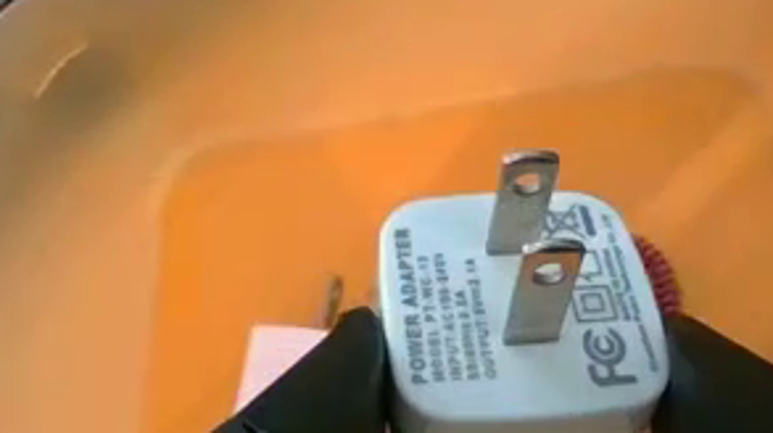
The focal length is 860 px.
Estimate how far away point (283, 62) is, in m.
0.211
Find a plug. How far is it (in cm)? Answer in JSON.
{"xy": [513, 289], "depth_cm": 9.0}
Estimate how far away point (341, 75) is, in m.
0.217
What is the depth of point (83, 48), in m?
0.199
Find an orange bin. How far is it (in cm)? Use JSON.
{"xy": [608, 11], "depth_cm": 19.6}
